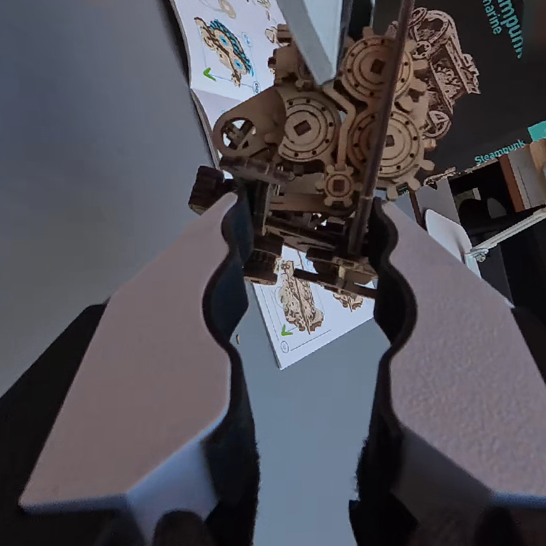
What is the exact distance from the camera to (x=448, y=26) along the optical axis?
41.6 cm

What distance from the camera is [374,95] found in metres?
0.131

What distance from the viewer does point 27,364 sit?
0.546 feet

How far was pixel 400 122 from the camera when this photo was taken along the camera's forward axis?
0.430 feet

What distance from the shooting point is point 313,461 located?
26.4cm

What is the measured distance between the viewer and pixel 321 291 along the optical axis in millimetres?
318

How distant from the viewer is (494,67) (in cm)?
39.3
